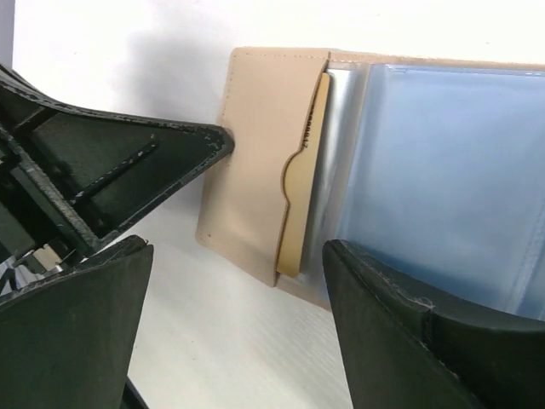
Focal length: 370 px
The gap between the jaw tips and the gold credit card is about 4.7 cm.
